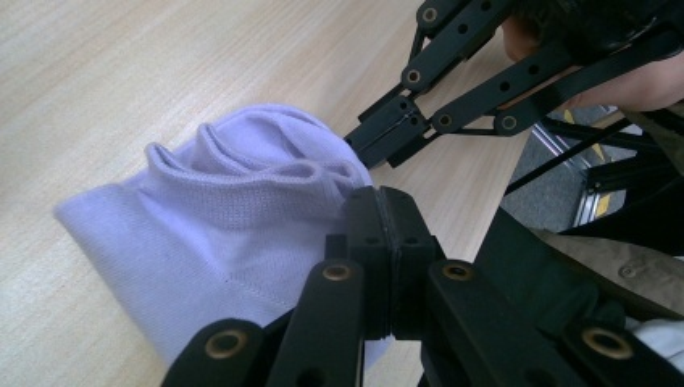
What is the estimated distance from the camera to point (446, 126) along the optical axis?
0.449 feet

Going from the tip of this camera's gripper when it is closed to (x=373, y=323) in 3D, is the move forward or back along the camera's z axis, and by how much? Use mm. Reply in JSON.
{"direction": "back", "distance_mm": 32}

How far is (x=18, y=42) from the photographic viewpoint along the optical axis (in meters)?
0.124

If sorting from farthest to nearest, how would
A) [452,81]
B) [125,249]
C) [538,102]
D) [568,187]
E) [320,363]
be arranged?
1. [568,187]
2. [452,81]
3. [538,102]
4. [125,249]
5. [320,363]

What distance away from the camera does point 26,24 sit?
126 millimetres

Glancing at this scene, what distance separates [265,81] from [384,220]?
0.099 m

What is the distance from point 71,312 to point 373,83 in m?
0.160

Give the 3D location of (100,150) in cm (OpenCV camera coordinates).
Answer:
(-8.8, -1.6, 12.7)

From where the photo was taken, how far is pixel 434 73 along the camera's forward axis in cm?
13.5

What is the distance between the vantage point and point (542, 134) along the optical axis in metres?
1.310

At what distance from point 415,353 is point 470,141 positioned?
0.397 feet

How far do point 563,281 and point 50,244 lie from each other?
356mm

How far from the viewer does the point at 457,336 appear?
0.189 feet

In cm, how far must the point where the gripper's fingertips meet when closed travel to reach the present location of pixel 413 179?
7.6

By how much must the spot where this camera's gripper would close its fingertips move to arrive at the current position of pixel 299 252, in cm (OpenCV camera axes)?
(-2.5, 1.4, 1.6)

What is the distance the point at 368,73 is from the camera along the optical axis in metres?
0.185

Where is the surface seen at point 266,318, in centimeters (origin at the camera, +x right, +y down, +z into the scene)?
(-2.7, 4.4, 12.3)

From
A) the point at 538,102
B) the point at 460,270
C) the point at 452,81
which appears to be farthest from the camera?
the point at 452,81

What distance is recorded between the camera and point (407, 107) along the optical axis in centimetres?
14.1

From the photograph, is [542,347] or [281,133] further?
[281,133]

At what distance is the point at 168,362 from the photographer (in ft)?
0.359

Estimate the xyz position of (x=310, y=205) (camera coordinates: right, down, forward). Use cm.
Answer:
(-1.1, 0.4, 12.2)

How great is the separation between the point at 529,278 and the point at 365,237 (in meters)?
0.269

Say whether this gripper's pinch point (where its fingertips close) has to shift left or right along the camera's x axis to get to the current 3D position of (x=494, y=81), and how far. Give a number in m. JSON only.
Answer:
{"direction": "right", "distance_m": 0.046}

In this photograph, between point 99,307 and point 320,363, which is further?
point 99,307

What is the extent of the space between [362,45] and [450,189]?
0.298 ft

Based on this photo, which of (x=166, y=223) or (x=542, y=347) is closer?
(x=542, y=347)
